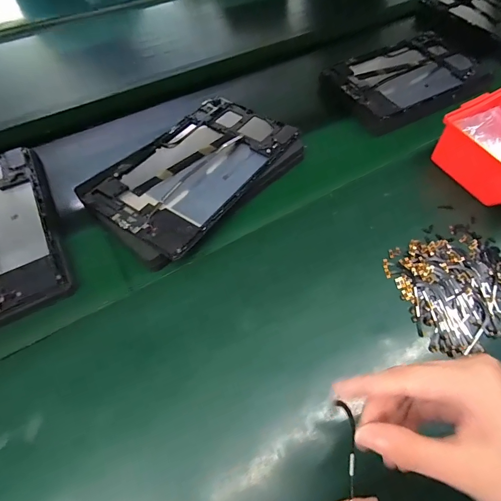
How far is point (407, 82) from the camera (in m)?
0.531
